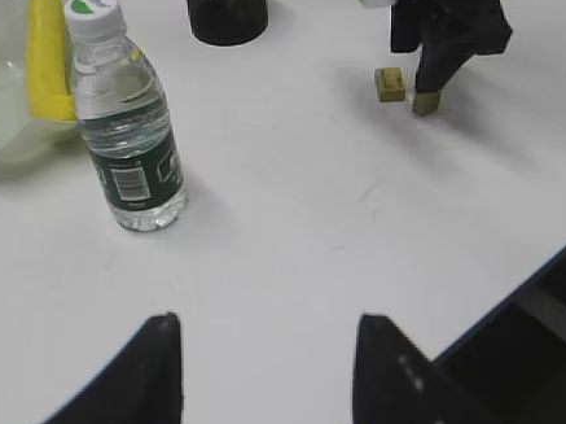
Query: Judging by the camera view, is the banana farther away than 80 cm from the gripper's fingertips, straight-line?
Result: nope
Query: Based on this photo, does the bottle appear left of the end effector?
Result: yep
